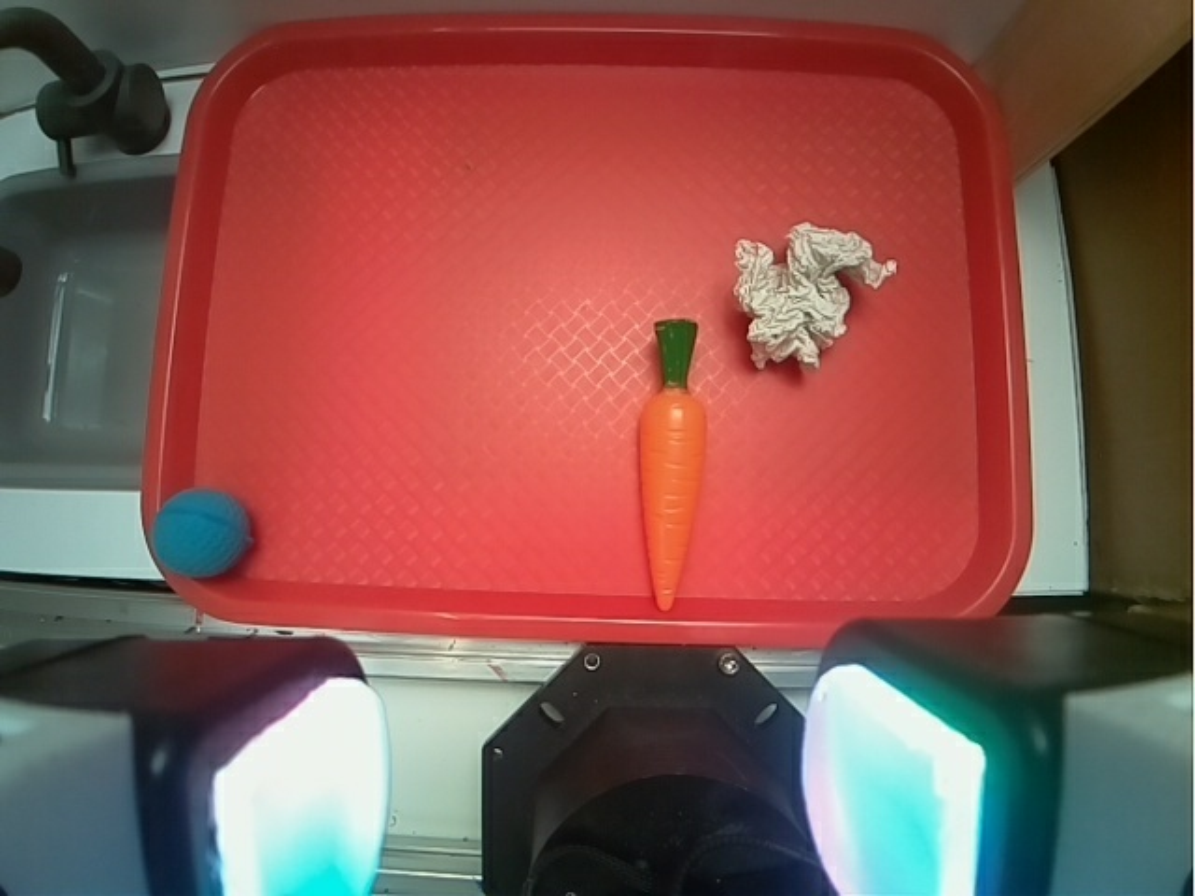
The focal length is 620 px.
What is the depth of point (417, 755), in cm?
28.2
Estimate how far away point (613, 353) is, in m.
0.30
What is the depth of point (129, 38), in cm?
31.7
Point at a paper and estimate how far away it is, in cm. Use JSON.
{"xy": [801, 292], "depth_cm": 27.6}
